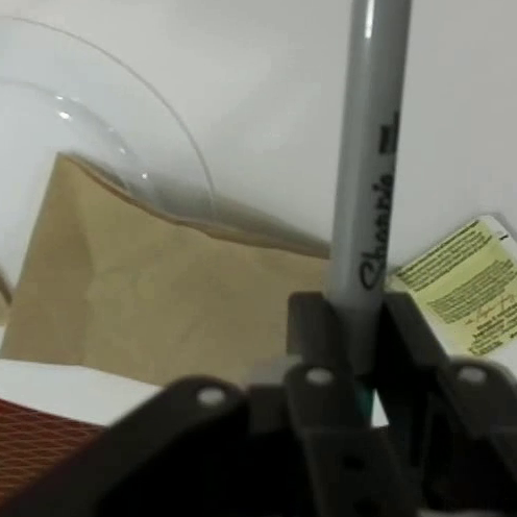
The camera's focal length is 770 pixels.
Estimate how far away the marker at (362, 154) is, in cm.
14.9
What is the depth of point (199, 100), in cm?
31.9
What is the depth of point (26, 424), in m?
0.782
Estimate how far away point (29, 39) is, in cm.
31.1
